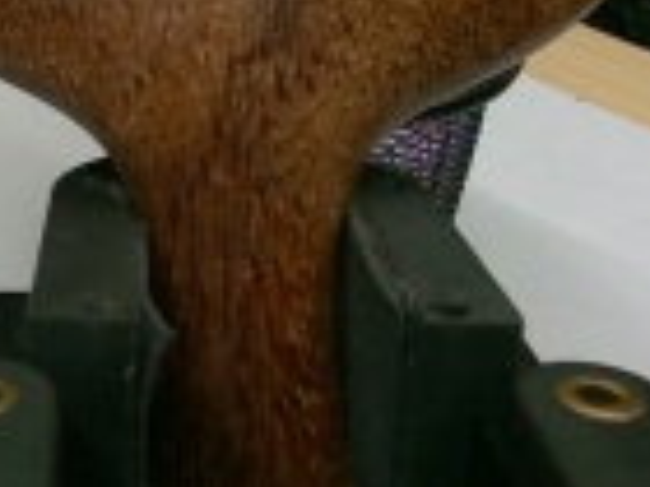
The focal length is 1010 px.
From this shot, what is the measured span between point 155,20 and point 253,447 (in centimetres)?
3.4

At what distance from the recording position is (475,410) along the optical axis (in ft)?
0.250

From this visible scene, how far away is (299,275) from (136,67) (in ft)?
0.073

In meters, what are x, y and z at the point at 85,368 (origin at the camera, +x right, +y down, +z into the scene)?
(-0.017, 0.009, 0.071)

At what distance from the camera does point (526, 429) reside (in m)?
0.071

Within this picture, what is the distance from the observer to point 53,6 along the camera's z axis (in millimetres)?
73

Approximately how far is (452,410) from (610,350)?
0.244 metres

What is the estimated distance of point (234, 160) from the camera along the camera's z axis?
0.247ft

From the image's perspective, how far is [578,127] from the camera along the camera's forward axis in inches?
15.58

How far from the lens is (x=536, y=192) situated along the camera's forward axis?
0.361m

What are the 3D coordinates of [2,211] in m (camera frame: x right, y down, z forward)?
(-0.102, -0.010, 0.309)

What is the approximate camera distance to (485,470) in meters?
0.076

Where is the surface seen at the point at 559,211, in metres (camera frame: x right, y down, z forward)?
(0.076, -0.011, 0.354)

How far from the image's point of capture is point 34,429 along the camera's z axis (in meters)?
0.064

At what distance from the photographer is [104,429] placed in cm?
7.1
